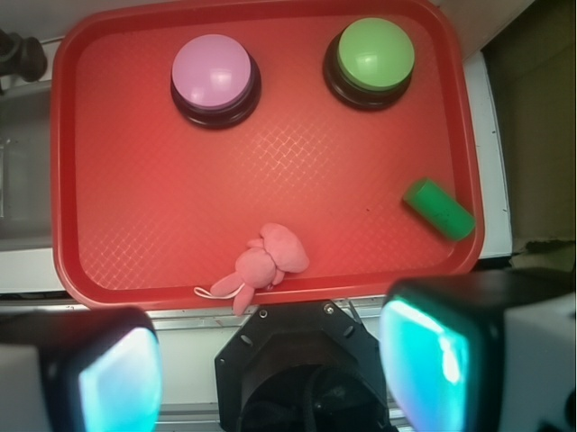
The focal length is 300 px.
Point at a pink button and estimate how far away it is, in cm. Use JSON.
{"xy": [211, 67], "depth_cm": 25.6}
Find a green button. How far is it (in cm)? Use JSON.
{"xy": [375, 49], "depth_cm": 26.0}
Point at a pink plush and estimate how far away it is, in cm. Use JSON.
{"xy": [275, 254], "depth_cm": 25.0}
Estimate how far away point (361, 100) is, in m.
0.280
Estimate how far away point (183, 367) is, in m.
0.288
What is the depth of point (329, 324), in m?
0.252
